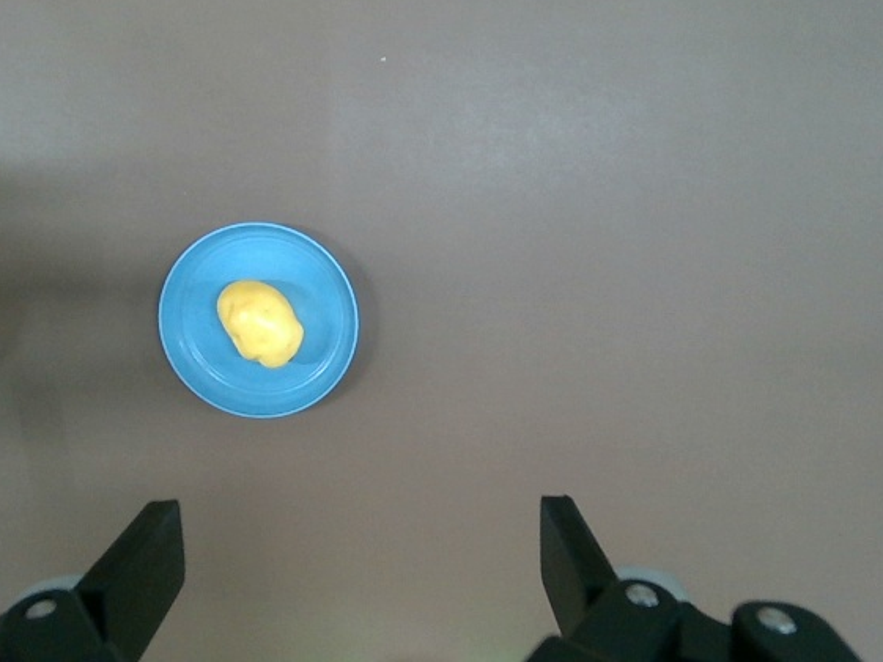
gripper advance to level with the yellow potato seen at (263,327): 409 mm
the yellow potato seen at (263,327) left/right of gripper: Left
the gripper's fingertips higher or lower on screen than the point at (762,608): Higher
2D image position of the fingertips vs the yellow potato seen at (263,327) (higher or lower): Lower
